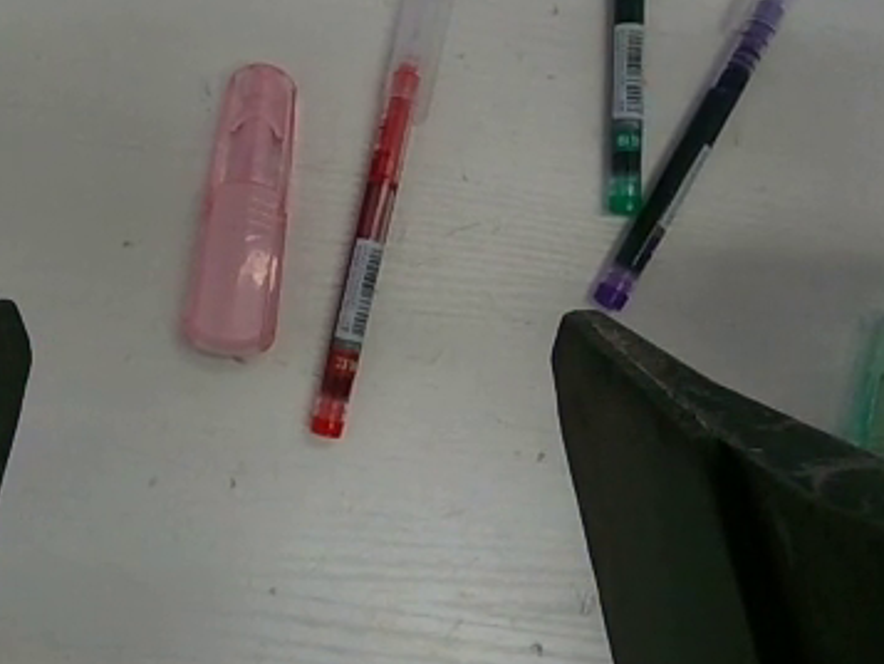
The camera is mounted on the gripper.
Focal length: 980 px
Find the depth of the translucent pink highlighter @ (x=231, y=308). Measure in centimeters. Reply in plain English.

The z-distance from the camera to the translucent pink highlighter @ (x=231, y=308) is 27.5 cm.

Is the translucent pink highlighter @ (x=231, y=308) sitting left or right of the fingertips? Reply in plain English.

For alignment with the translucent pink highlighter @ (x=231, y=308), the direction of travel is left.

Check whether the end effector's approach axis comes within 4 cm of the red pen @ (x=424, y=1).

No

